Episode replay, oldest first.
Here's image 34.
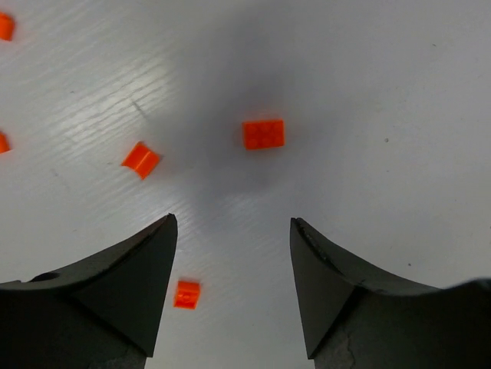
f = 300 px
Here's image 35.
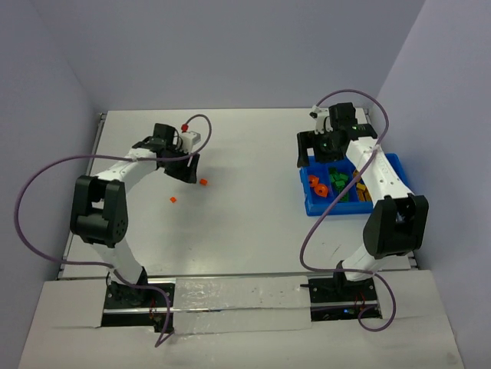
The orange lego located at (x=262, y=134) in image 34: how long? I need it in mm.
Around 26 mm
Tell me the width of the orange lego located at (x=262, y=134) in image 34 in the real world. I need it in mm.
Around 17 mm
